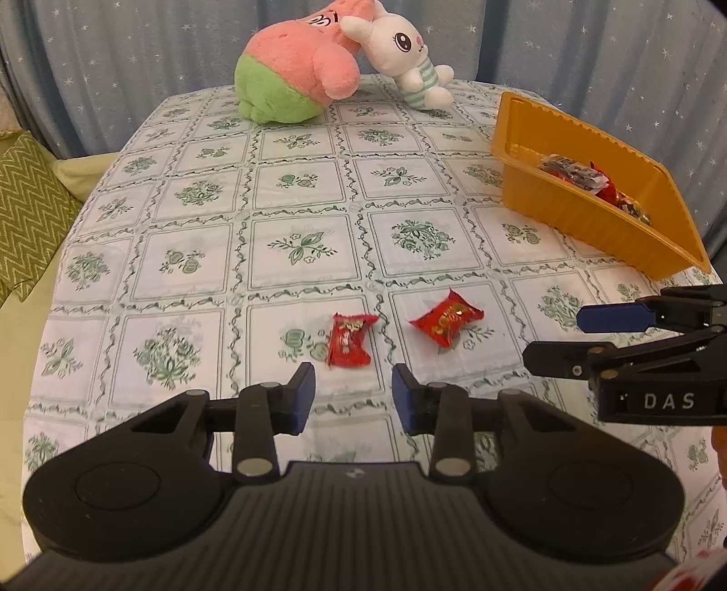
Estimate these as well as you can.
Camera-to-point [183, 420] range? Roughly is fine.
roughly 74 mm
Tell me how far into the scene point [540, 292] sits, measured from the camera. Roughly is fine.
roughly 246 mm
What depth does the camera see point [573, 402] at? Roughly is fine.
roughly 189 mm
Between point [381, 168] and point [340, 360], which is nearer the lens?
point [340, 360]
